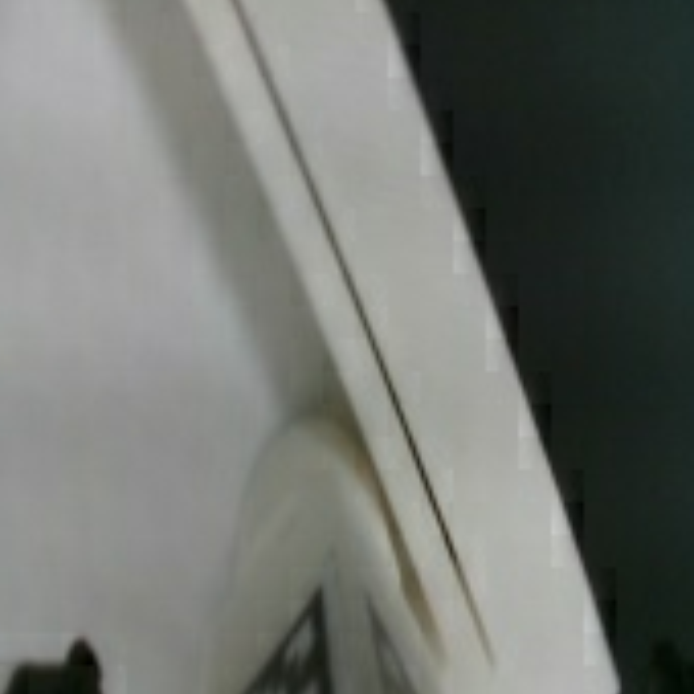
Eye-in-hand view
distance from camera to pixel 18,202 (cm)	13.5
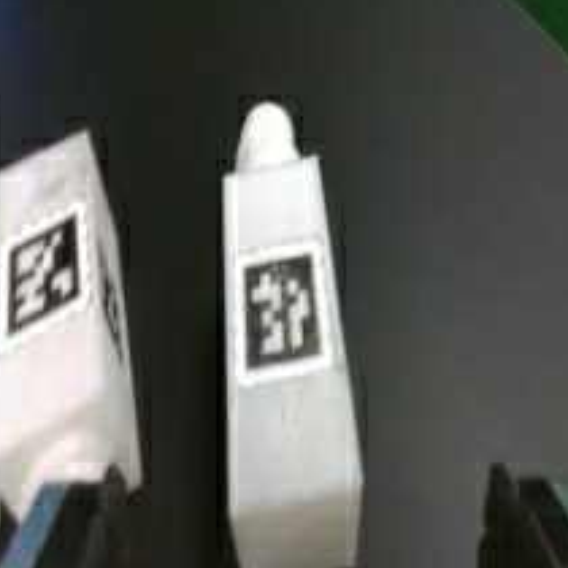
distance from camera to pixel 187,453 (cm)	13.5
